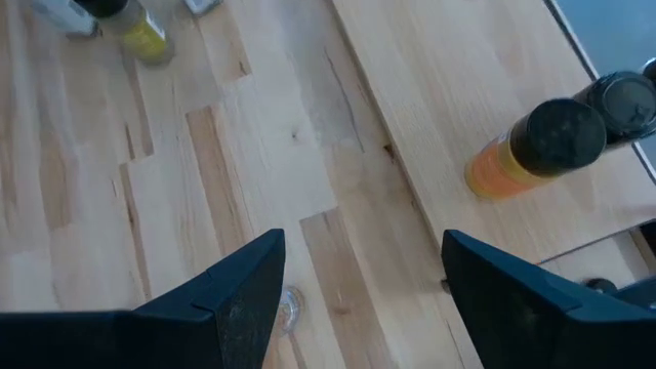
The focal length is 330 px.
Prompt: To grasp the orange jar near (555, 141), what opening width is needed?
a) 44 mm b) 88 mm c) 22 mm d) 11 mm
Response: a) 44 mm

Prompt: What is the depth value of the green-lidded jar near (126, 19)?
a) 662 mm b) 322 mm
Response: b) 322 mm

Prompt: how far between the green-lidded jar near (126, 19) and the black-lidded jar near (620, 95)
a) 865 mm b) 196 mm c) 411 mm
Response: c) 411 mm

